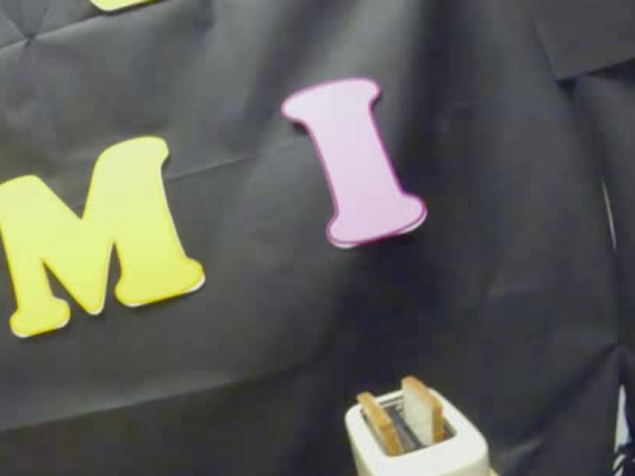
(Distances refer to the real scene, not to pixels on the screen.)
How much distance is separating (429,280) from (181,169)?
45.8cm

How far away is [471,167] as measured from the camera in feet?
2.757

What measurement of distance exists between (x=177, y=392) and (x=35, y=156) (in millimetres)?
530

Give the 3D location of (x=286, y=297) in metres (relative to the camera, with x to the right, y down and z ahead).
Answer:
(-0.049, 0.106, 0.786)

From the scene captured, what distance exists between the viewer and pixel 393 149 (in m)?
0.827

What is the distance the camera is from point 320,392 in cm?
78.2

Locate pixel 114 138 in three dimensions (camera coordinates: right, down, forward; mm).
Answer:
(-337, -205, 793)

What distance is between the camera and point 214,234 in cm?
79.4

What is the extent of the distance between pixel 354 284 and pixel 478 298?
21.9cm

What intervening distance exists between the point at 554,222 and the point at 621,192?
0.480 feet

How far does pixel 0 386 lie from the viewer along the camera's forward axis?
70.9 centimetres

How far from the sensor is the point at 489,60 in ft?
2.771

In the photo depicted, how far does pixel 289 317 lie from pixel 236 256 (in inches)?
5.49

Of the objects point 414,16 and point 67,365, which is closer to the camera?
point 67,365

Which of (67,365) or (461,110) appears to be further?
(461,110)

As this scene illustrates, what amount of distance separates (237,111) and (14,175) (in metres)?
0.410

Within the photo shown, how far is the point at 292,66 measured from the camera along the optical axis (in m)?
0.835

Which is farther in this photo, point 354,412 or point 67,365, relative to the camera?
point 67,365

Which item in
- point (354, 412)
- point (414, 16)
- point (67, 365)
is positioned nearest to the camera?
point (354, 412)

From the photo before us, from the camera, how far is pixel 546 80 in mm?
843

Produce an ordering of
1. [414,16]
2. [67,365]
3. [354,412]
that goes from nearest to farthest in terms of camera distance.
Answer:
[354,412] < [67,365] < [414,16]

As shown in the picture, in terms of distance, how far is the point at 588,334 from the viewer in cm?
81.6

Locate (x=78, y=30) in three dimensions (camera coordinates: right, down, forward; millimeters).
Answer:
(-417, -465, 790)
